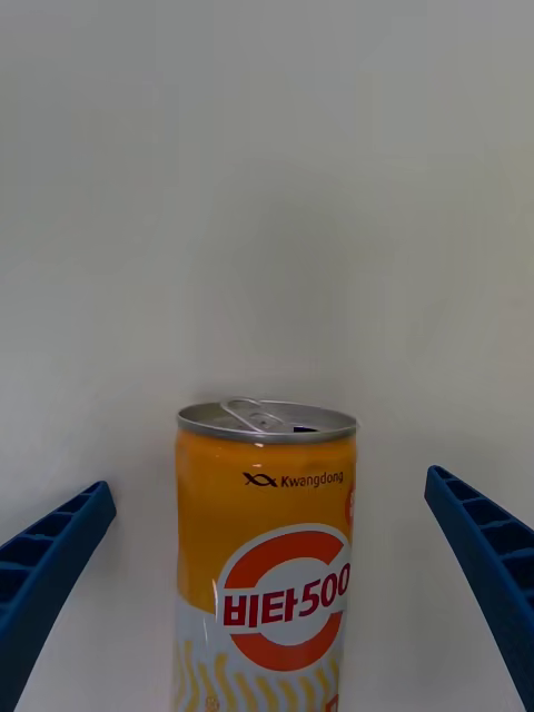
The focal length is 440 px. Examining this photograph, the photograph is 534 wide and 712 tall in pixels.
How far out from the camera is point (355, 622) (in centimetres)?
17.0

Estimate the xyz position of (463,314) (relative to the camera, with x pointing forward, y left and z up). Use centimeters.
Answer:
(17.7, -8.0, 1.7)

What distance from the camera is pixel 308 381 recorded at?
6.24 inches

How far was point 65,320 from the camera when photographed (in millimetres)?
133

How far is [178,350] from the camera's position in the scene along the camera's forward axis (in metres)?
0.144

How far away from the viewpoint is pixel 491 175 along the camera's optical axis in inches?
6.94

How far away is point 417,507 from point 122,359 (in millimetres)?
128

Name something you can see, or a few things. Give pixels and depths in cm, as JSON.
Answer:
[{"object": "slim orange can", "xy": [267, 556], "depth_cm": 10.1}]

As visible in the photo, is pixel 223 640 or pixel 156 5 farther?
pixel 156 5

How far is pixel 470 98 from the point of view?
0.171 meters

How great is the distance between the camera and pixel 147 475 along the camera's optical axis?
0.143 metres

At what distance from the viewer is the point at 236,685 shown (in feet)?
0.340

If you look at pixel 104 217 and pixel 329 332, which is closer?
pixel 104 217

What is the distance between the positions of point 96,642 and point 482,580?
0.121 metres

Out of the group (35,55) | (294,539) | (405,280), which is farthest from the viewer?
(405,280)

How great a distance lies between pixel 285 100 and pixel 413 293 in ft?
0.274

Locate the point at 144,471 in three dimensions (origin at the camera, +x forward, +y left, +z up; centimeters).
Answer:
(14.3, 4.0, -3.8)

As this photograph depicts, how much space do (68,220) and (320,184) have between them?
8.5 cm
